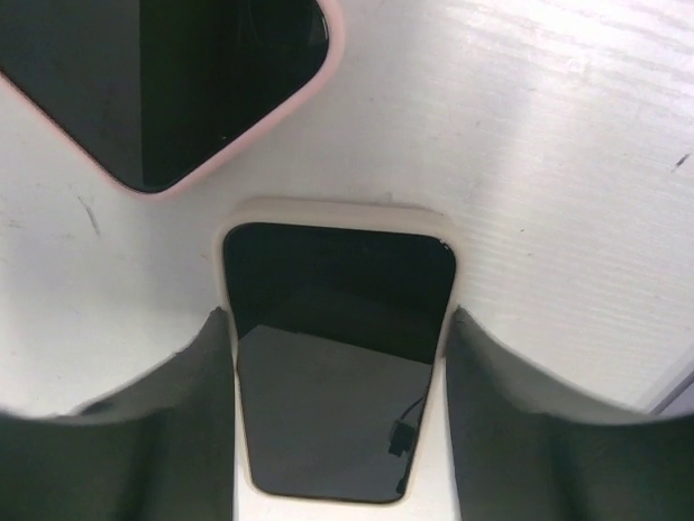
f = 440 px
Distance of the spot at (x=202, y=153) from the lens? About 114 millimeters from the camera.
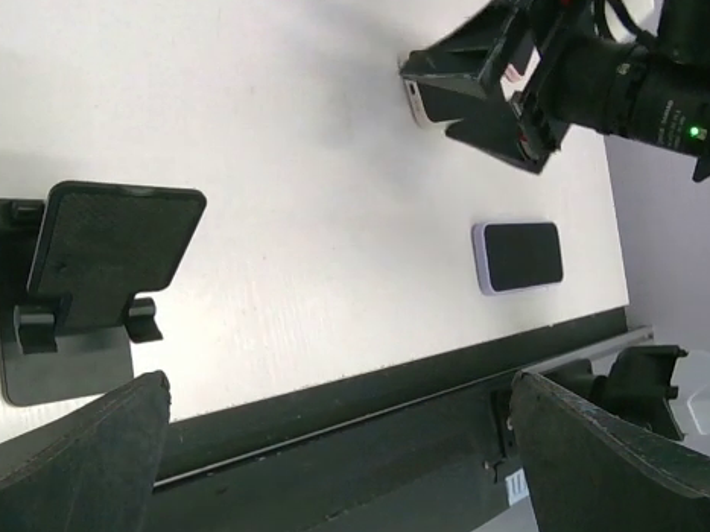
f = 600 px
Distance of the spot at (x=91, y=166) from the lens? About 364 millimeters from the camera.
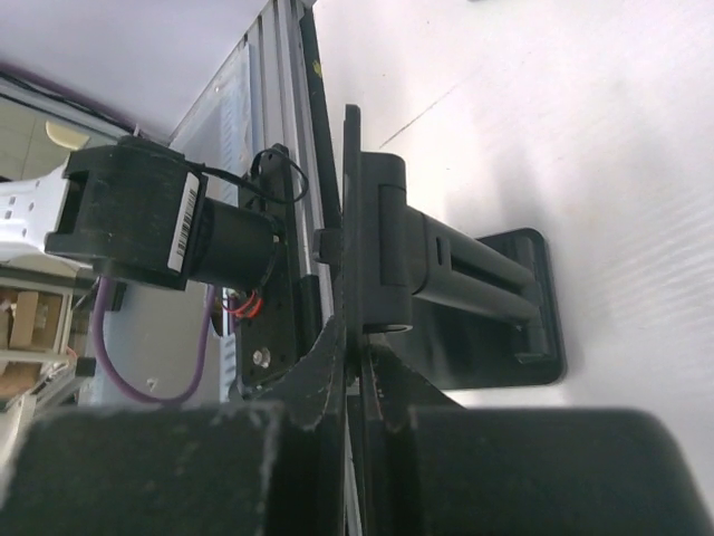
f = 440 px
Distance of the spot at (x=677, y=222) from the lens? About 164 millimeters from the camera.
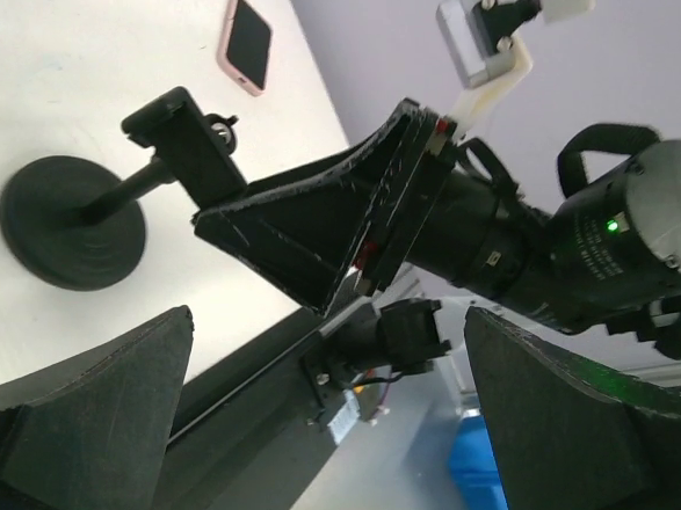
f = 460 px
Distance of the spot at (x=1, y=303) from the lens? About 306 millimeters from the camera.
